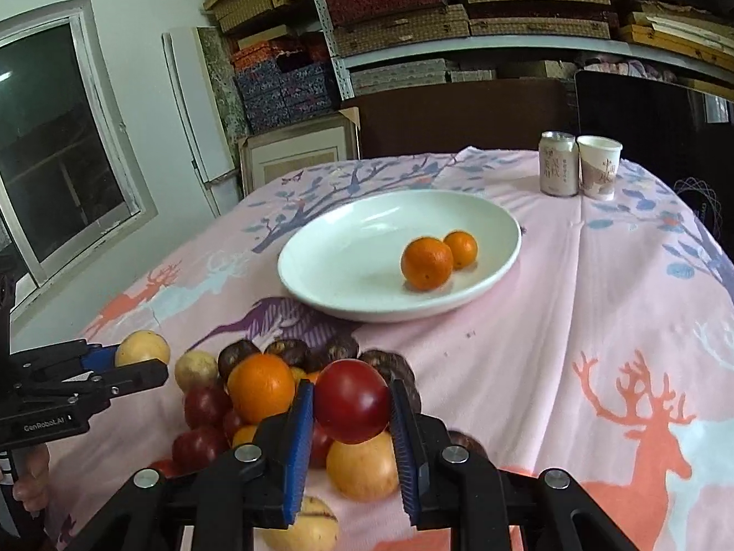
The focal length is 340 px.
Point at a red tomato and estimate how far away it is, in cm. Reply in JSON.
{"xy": [352, 399], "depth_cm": 11.3}
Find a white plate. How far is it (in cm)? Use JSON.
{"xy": [339, 264], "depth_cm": 38.3}
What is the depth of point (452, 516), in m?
0.06
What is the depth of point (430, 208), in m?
0.42
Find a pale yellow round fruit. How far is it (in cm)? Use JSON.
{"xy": [312, 537], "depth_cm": 13.9}
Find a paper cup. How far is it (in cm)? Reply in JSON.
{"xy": [598, 152], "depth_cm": 34.5}
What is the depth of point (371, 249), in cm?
39.6
